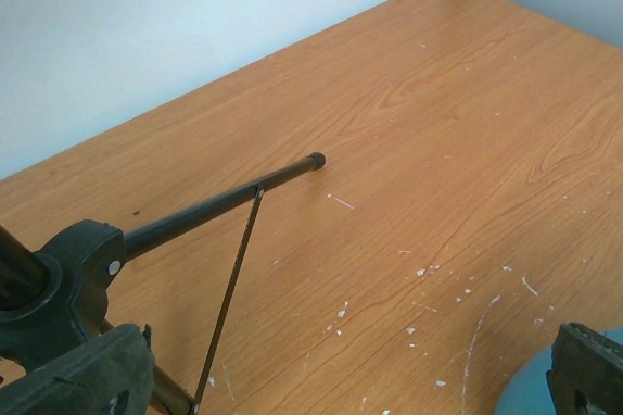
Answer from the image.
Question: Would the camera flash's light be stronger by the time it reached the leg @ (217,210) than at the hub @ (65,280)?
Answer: No

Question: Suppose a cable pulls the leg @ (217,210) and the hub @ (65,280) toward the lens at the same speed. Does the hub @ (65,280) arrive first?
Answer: Yes

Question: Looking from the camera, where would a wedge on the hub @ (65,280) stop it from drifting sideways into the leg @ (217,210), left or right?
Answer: Right

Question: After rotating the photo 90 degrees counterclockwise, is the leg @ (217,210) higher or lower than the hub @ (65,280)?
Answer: Higher

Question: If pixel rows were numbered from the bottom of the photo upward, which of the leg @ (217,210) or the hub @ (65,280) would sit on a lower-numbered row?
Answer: The hub

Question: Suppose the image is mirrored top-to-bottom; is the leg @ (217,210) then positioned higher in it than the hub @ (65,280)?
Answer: No

